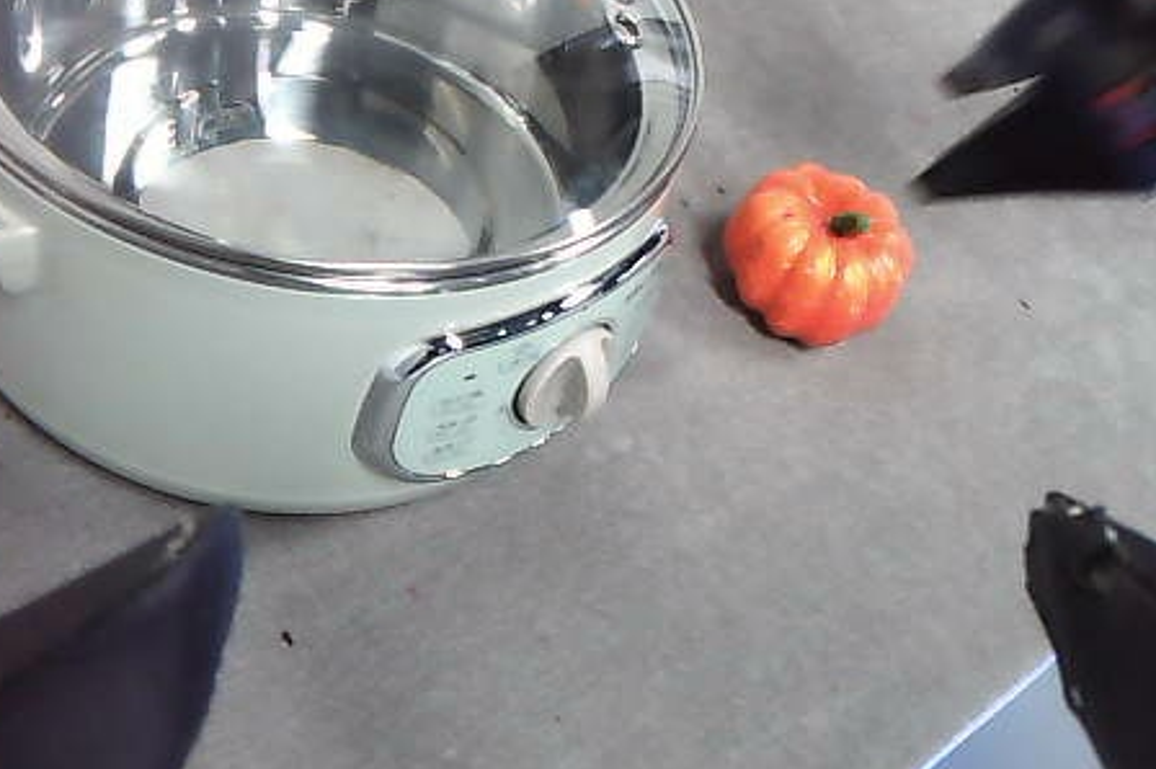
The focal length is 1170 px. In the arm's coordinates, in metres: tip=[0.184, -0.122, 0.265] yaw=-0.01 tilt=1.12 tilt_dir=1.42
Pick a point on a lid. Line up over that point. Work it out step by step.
Lid: at (279, 27)
Where the gripper would land: below the picture
Offset right in the picture ≈ -0.094 m
Offset up in the picture ≈ 0.314 m
Picture right, in the arm's axes = (cos(yaw), sin(yaw)) = (cos(-0.01), sin(-0.01)) = (1.000, -0.010)
Picture up, in the arm's axes = (-sin(yaw), cos(yaw)) = (0.010, 1.000)
Move = offset right × picture right + offset up × picture up = -0.094 × (1.000, -0.010) + 0.314 × (0.010, 1.000) = (-0.091, 0.315) m
Target = tip + move = (0.184, -0.122) + (-0.091, 0.315) = (0.093, 0.193) m
Length of the move = √((-0.091)² + 0.315²) = 0.328 m
Lined up to begin with (within 0.02 m)? 0.328 ≥ 0.02, so no
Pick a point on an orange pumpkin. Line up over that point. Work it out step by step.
Orange pumpkin: at (819, 249)
Where the gripper would land: below the picture
Offset right in the picture ≈ 0.139 m
Offset up in the picture ≈ 0.288 m
Picture right, in the arm's axes = (cos(yaw), sin(yaw)) = (cos(-0.01), sin(-0.01)) = (1.000, -0.010)
Picture up, in the arm's axes = (-sin(yaw), cos(yaw)) = (0.010, 1.000)
Move = offset right × picture right + offset up × picture up = 0.139 × (1.000, -0.010) + 0.288 × (0.010, 1.000) = (0.142, 0.287) m
Target = tip + move = (0.184, -0.122) + (0.142, 0.287) = (0.326, 0.165) m
Length of the move = √(0.142² + 0.287²) = 0.320 m
Lined up to begin with (within 0.02 m)? 0.320 ≥ 0.02, so no
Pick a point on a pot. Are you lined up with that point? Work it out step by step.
Pot: at (292, 99)
Where the gripper would land: below the picture
Offset right in the picture ≈ -0.087 m
Offset up in the picture ≈ 0.314 m
Picture right, in the arm's axes = (cos(yaw), sin(yaw)) = (cos(-0.01), sin(-0.01)) = (1.000, -0.010)
Picture up, in the arm's axes = (-sin(yaw), cos(yaw)) = (0.010, 1.000)
Move = offset right × picture right + offset up × picture up = -0.087 × (1.000, -0.010) + 0.314 × (0.010, 1.000) = (-0.084, 0.315) m
Target = tip + move = (0.184, -0.122) + (-0.084, 0.315) = (0.100, 0.193) m
Length of the move = √((-0.084)² + 0.315²) = 0.326 m
Lined up (within 0.02 m)? 0.326 ≥ 0.02, so no
